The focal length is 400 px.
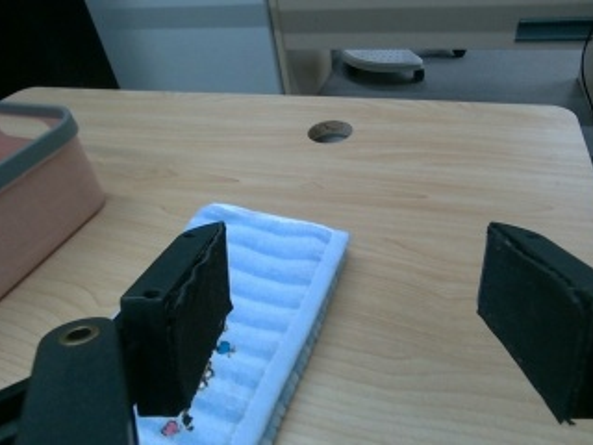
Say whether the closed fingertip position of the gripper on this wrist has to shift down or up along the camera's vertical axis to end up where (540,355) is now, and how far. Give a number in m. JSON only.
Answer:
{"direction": "down", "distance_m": 0.019}

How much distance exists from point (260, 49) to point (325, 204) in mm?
1282

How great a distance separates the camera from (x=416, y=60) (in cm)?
178.7

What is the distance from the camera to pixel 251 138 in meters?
0.453

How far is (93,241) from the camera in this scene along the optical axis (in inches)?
13.94

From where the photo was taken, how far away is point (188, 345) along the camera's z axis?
74 mm

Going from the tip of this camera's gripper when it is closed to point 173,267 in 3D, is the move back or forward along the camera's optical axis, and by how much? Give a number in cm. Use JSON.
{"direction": "back", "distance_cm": 3.4}

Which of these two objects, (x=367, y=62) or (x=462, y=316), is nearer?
(x=462, y=316)

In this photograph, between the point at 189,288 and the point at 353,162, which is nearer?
the point at 189,288

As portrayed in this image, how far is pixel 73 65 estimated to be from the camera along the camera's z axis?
1.420 metres

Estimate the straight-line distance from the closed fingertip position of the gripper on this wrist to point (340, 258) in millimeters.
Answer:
159

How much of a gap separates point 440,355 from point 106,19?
1.744 m

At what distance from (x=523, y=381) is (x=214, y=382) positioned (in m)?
0.167

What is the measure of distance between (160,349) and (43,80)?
165.1 cm

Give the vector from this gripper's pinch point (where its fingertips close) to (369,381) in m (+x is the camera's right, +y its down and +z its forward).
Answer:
(0.026, 0.082, 0.112)

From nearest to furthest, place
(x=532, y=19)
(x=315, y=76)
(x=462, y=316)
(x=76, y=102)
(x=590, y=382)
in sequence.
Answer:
(x=590, y=382), (x=462, y=316), (x=76, y=102), (x=532, y=19), (x=315, y=76)

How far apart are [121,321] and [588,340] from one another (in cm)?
7.6

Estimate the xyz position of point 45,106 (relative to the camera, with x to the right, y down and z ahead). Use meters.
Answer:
(-0.219, -0.101, 0.363)

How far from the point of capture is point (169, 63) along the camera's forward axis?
5.230ft

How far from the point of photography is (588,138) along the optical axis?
4.378 ft

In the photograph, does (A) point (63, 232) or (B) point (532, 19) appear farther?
(B) point (532, 19)

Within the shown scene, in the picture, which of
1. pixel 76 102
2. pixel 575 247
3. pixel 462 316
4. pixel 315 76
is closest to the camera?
pixel 462 316

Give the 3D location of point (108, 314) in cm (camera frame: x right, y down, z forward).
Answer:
(-13.2, 6.5, 29.1)

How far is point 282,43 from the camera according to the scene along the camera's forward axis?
1.455 meters

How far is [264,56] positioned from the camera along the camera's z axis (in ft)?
4.844

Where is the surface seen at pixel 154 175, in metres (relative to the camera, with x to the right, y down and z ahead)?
(-0.145, -0.049, 0.423)
